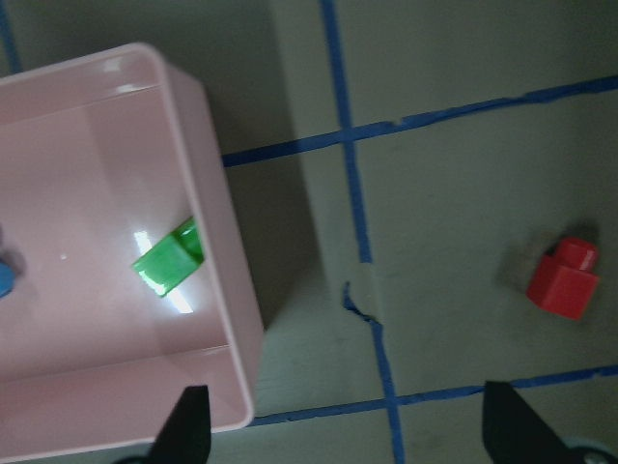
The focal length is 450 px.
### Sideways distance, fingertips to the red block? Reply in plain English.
The left/right displacement of the red block relative to the tool tip is 18.1 cm right.

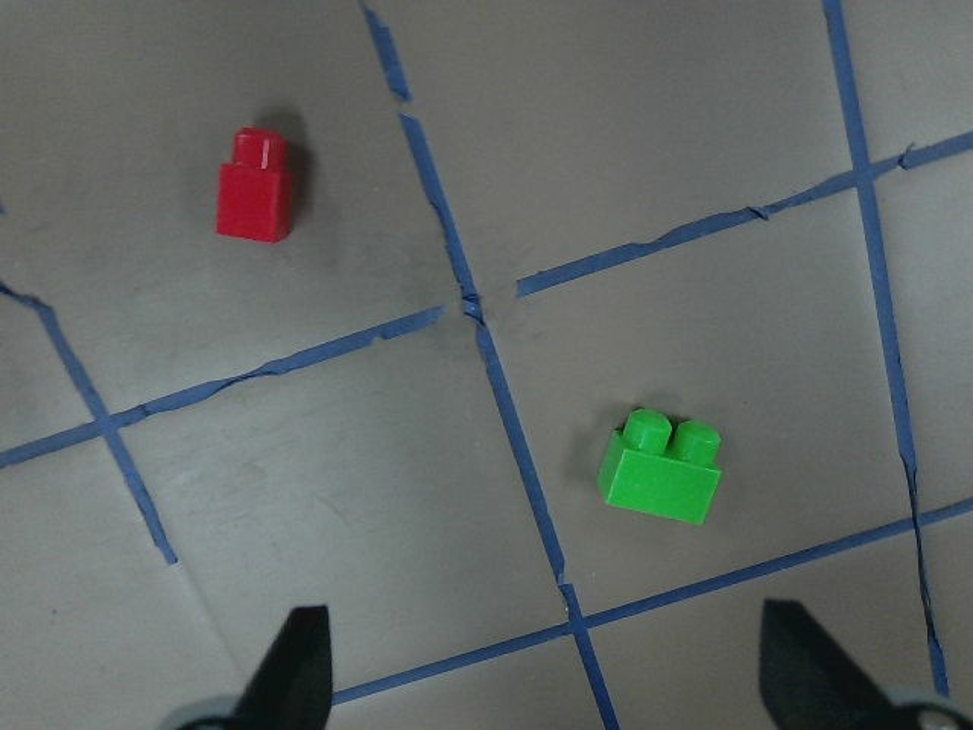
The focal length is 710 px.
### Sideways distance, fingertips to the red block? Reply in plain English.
The left/right displacement of the red block relative to the tool tip is 13.5 cm left.

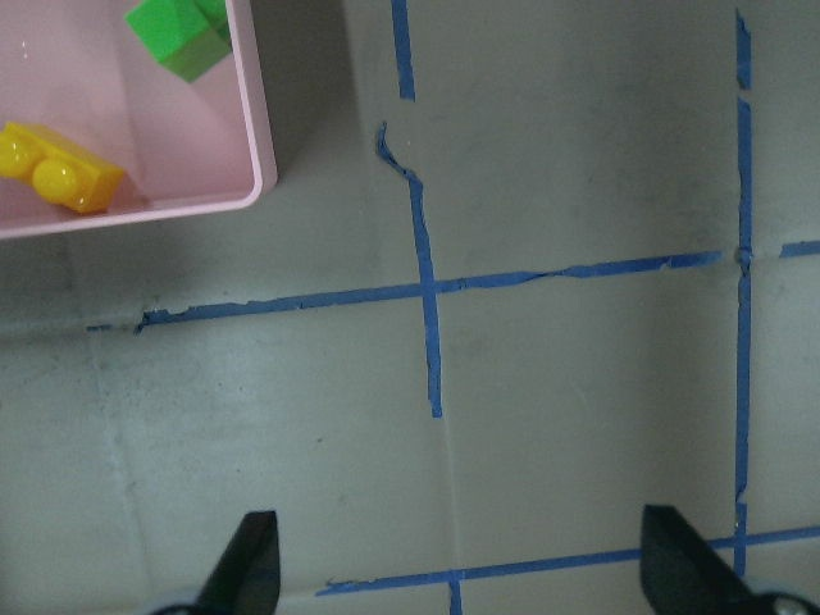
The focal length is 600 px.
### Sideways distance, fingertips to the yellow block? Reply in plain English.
The left/right displacement of the yellow block relative to the tool tip is 22.3 cm left.

